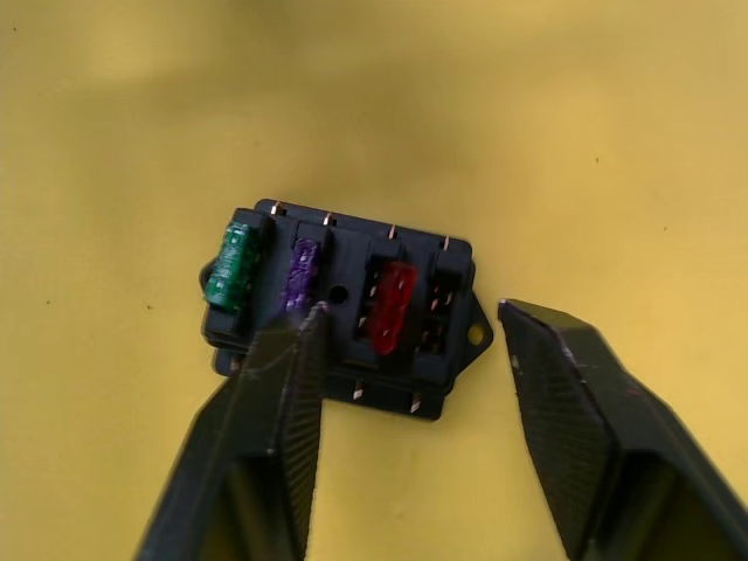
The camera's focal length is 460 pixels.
<question>wondering how long the red fuse seen at 390,306 is
A. 1.0 cm
B. 2.2 cm</question>
<answer>B</answer>
<question>Camera-to-red fuse seen at 390,306 range?
A. 23.5 cm
B. 50.0 cm
C. 11.1 cm
D. 5.2 cm</question>
<answer>C</answer>
<question>Camera-to-purple fuse seen at 303,275 range?
A. 28.6 cm
B. 11.0 cm
C. 17.7 cm</question>
<answer>B</answer>
<question>The green fuse seen at 235,263 is how far from the camera?
A. 5.8 cm
B. 11.0 cm
C. 3.0 cm</question>
<answer>B</answer>
